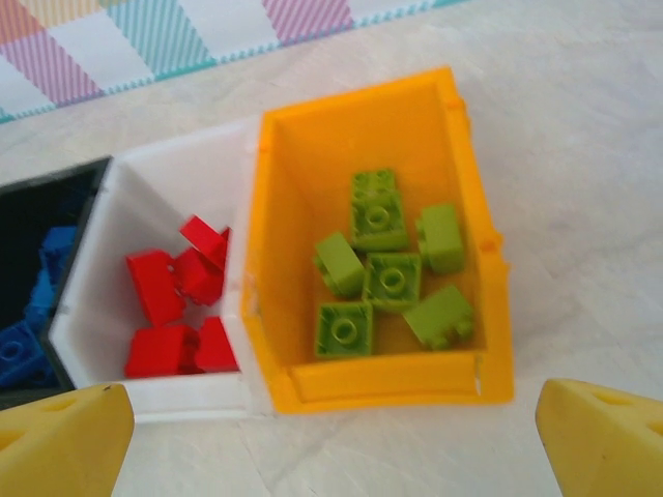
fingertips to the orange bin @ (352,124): 14 millimetres to the right, 30 millimetres up and 194 millimetres forward
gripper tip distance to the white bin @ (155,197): 260 millimetres
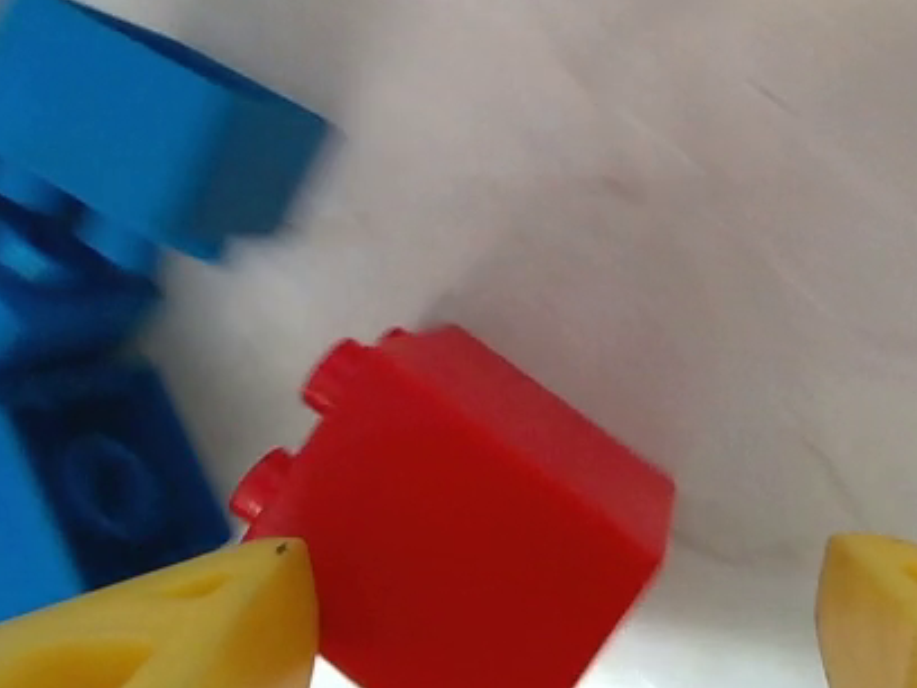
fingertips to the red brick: 10 millimetres to the left, 7 millimetres up and 0 millimetres forward
